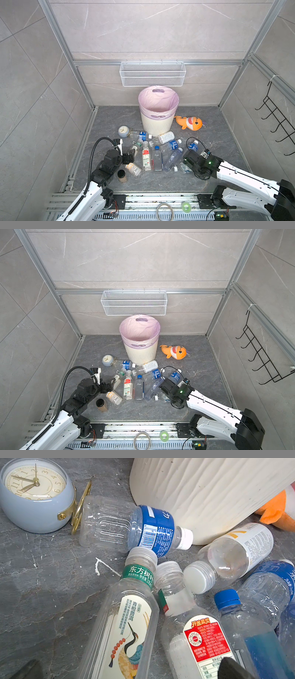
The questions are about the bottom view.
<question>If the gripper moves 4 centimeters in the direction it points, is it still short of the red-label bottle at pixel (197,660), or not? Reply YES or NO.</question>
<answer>YES</answer>
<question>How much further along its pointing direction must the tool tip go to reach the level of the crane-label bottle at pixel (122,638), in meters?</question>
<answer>0.057 meters</answer>
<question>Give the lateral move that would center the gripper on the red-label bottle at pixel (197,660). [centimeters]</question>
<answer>6.4 centimeters right</answer>
